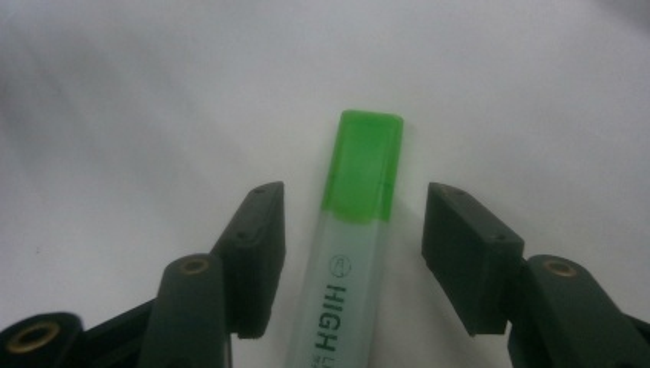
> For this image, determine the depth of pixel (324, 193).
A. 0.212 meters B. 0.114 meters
B
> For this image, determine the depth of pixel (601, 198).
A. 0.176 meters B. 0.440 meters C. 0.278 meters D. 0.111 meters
D
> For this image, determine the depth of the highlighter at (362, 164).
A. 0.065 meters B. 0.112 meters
B
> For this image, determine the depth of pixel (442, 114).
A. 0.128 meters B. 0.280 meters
A
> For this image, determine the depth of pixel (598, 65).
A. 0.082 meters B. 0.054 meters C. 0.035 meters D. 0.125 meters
D
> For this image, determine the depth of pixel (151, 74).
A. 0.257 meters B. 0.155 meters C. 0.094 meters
B
